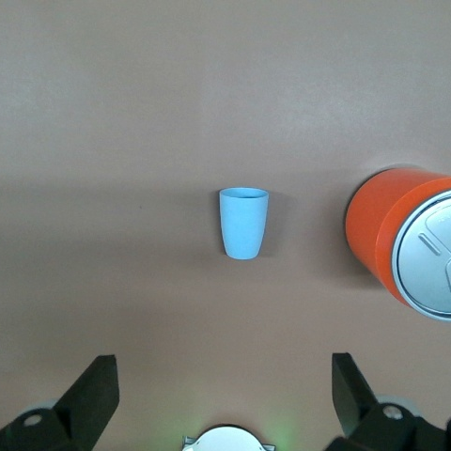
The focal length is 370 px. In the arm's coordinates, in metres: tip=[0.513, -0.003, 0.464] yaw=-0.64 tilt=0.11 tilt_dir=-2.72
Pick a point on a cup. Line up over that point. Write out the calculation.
Cup: at (244, 223)
Where the gripper would land: (253, 210)
Error right in the image ~ -0.014 m
Error up in the image ~ -0.019 m
Image right, in the arm's axes = (cos(yaw), sin(yaw)) = (cos(-0.64), sin(-0.64)) = (0.802, -0.597)
Image up, in the arm's axes = (-sin(yaw), cos(yaw)) = (0.597, 0.802)
Move = error right * image right + error up * image up = -0.014 * (0.802, -0.597) + (-0.019) * (0.597, 0.802) = (-0.023, -0.007) m
Target = tip + move = (0.513, -0.003) + (-0.023, -0.007) = (0.490, -0.010) m
Length of the move = sqrt((-0.023)**2 + (-0.007)**2) = 0.024 m
Lined up before the move (within 0.02 m)? 0.024 >= 0.02, so no
